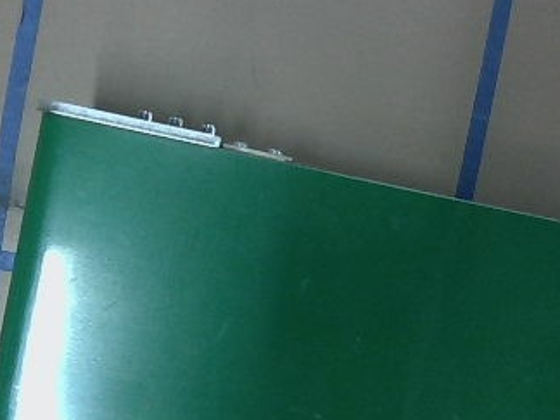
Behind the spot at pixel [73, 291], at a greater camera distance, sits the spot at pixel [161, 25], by 0.07 metres.
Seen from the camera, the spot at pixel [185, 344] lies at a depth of 0.36 metres.
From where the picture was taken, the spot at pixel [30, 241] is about 0.35 metres away.
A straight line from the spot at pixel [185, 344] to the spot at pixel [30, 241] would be 0.08 metres long.
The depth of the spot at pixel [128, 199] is 0.36 metres.
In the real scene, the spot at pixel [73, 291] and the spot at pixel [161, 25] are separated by 0.15 metres, point to point.
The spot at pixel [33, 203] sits 0.36 metres from the camera.
